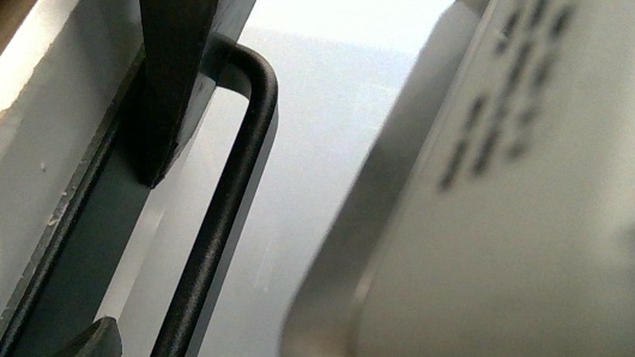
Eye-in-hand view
Can you see if the bar handle at (212, 248) is left of the fingertips?
(A) No
(B) Yes
(B) Yes
In the wrist camera, up or down from the end effector centerline, how far is the bar handle at (212, 248)?
up: 1.7cm
What is the projected distance from the fingertips to the bar handle at (212, 248) along the approach direction?
0.7cm
